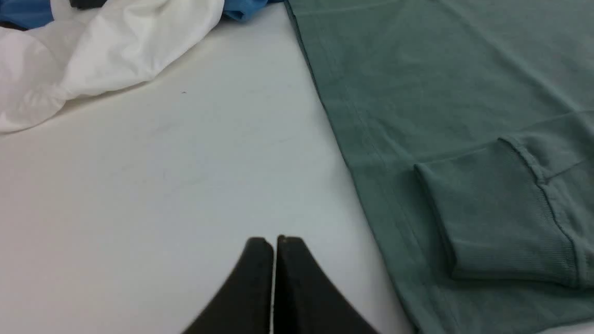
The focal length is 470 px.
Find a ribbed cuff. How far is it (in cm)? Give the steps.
Location: (507, 242)
Endpoints: (444, 243), (550, 207)
Apparent size = sqrt((550 - 444)^2 + (243 - 207)^2) = 112 px
Actual size: about 5.8 cm
Depth = focal length * actual size / apparent size = 470 * 5.8 / 112 = 24.3 cm
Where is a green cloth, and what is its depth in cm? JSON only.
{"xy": [509, 190], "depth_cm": 26.2}
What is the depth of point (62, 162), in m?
0.369
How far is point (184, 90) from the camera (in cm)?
41.4
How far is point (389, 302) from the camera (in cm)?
23.5
